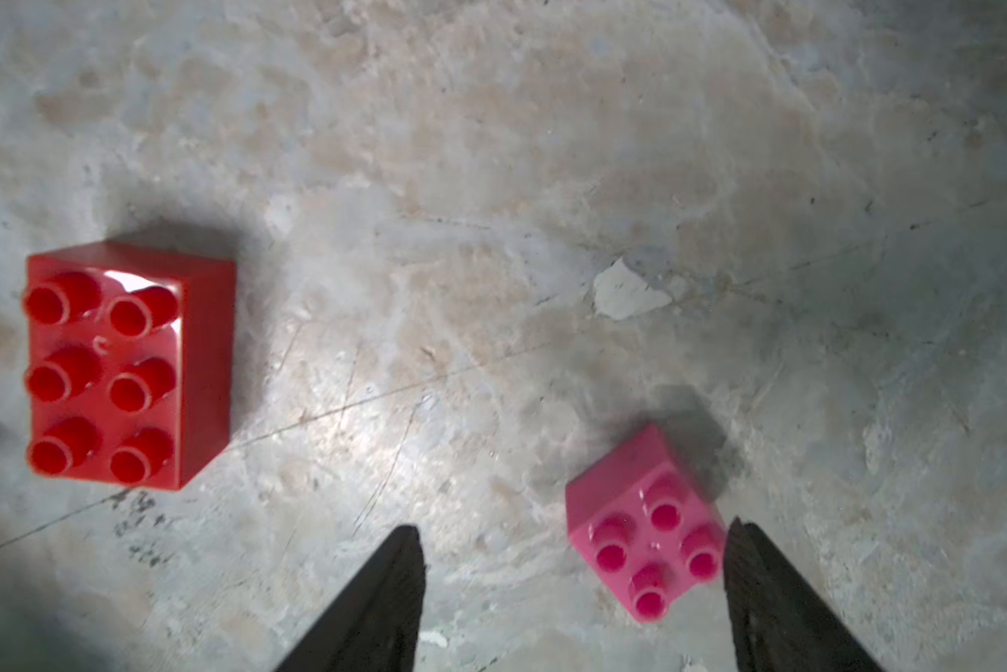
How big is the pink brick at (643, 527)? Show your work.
Actual size ≈ 3.1 cm
Edge pixels: (590, 566), (698, 489)
Size in the image = √((698 − 590)² + (566 − 489)²) = 133 px
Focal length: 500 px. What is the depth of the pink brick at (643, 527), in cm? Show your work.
Depth = focal length × actual size ÷ size in the image = 500 × 3.1 ÷ 133 = 11.7 cm
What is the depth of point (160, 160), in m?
0.119
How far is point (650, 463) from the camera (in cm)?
12.3
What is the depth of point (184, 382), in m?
0.111
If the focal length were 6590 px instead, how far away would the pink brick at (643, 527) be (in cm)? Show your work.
Depth = focal length × actual size ÷ size in the image = 6590 × 3.1 ÷ 133 = 153.6 cm
